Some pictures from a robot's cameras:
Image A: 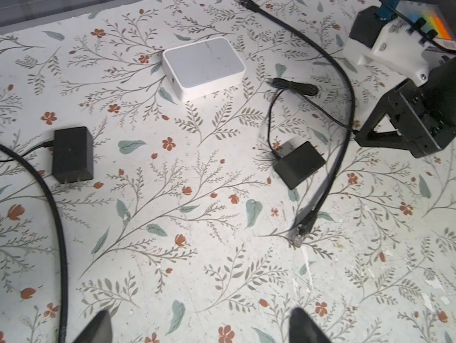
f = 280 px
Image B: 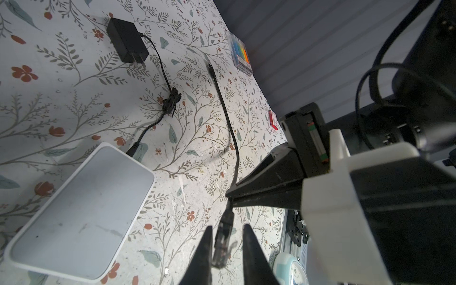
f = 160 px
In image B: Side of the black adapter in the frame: left.
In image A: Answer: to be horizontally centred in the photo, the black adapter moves right.
